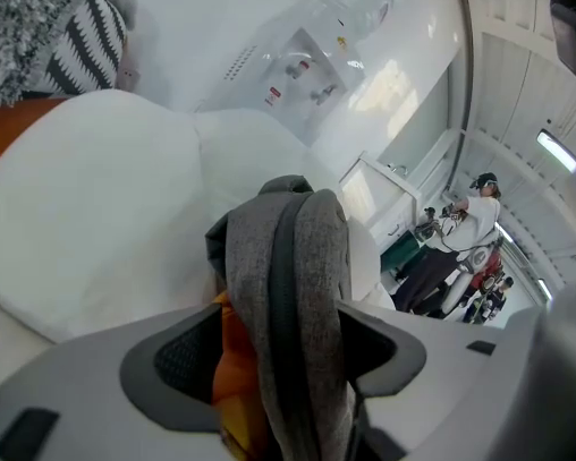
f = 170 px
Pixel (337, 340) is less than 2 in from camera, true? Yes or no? No.
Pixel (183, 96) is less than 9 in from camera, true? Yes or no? No.
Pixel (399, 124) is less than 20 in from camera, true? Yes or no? No.
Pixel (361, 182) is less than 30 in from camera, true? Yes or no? No.
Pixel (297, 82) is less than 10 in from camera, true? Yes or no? No.
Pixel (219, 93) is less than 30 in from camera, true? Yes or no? Yes.
